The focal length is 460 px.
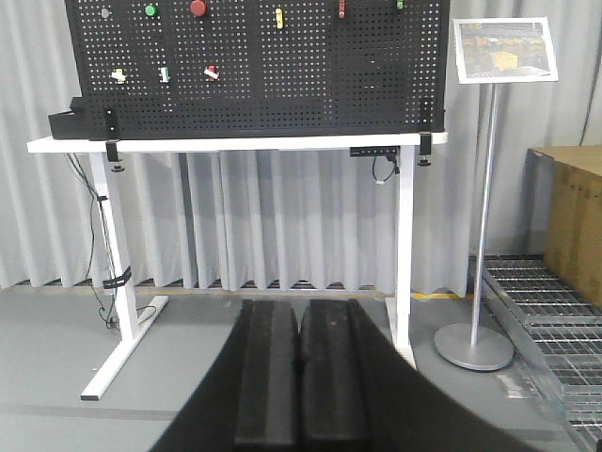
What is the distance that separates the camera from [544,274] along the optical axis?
1.899 meters

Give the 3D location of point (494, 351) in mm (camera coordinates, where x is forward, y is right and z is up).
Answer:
(1684, 702, -507)

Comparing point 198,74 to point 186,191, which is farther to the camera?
point 186,191

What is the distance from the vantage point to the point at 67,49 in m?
1.960

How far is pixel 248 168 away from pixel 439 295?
105.7 cm

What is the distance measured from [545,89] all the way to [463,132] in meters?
0.428

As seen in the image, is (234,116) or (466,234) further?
(466,234)

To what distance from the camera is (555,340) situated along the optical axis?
5.039 ft

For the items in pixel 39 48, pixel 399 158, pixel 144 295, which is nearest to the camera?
pixel 399 158

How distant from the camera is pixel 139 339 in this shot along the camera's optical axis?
1.887 metres

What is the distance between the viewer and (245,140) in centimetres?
132.1

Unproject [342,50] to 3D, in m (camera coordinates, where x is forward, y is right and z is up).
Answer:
(1.249, 0.117, 0.431)

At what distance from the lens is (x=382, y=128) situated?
1300 millimetres

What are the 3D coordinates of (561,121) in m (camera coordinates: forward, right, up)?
(2.047, 1.145, 0.390)

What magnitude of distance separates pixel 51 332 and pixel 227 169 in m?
1.009

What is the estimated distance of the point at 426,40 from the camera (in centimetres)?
122.7

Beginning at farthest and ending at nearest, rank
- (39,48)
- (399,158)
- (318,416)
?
(39,48), (399,158), (318,416)

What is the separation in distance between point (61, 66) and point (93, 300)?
1074mm

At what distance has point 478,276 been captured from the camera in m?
1.652

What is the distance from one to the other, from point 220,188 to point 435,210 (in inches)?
37.70

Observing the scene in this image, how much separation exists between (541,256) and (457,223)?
1.649ft

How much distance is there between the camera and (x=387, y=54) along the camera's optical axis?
4.080 ft

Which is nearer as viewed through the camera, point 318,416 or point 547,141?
point 318,416
